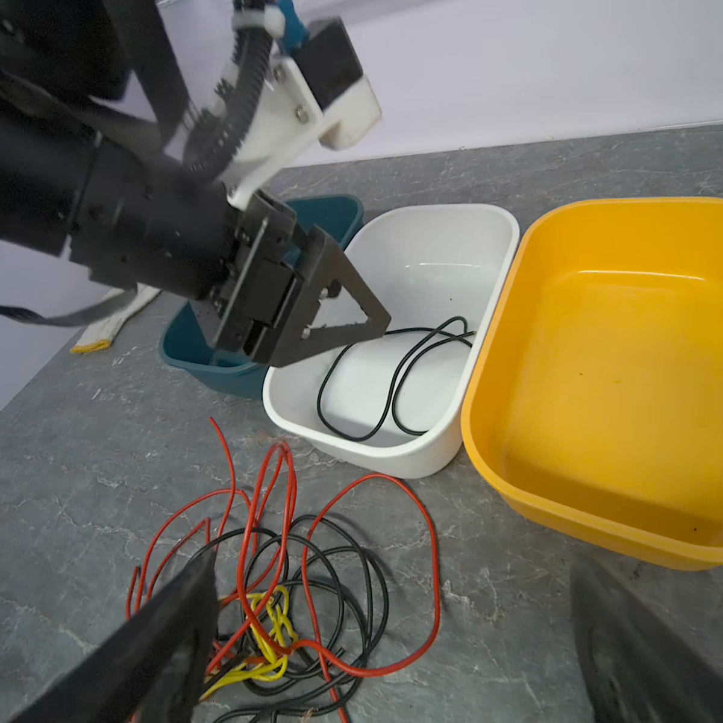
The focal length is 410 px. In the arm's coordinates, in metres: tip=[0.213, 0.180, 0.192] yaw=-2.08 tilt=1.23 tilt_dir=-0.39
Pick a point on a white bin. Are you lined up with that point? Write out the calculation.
White bin: pixel (431, 257)
Where the gripper would land, going straight down: (495, 672)
Error right in the picture ≈ -0.005 m
Error up in the picture ≈ 0.331 m
Picture right, in the arm's axes = (cos(yaw), sin(yaw)) = (cos(-2.08), sin(-2.08)) = (-0.487, -0.873)
Picture up, in the arm's axes = (-sin(yaw), cos(yaw)) = (0.873, -0.487)
Move = error right × picture right + error up × picture up = -0.005 × (-0.487, -0.873) + 0.331 × (0.873, -0.487) = (0.291, -0.157) m
New position = tip + move = (0.213, 0.180) + (0.291, -0.157) = (0.504, 0.023) m
Distance to move = √(0.291² + (-0.157)²) = 0.331 m
Lined up (within 0.02 m)? 0.331 ≥ 0.02, so no
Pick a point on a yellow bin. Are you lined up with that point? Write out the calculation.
Yellow bin: pixel (640, 413)
Where the gripper would land, going straight down: (495, 672)
Error right in the picture ≈ 0.123 m
Error up in the picture ≈ 0.129 m
Picture right, in the arm's axes = (cos(yaw), sin(yaw)) = (cos(-2.08), sin(-2.08)) = (-0.487, -0.873)
Picture up, in the arm's axes = (-sin(yaw), cos(yaw)) = (0.873, -0.487)
Move = error right × picture right + error up × picture up = 0.123 × (-0.487, -0.873) + 0.129 × (0.873, -0.487) = (0.053, -0.170) m
New position = tip + move = (0.213, 0.180) + (0.053, -0.170) = (0.266, 0.010) m
Distance to move = √(0.053² + (-0.170)²) = 0.178 m
Lined up (within 0.02 m)? 0.178 ≥ 0.02, so no
